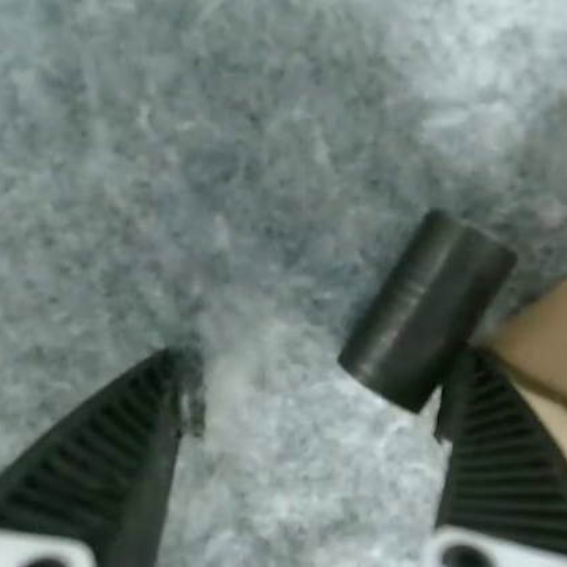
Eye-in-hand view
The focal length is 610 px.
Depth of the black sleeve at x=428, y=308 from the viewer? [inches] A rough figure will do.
4 inches.

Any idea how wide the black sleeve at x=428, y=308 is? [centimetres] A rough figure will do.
2 centimetres.

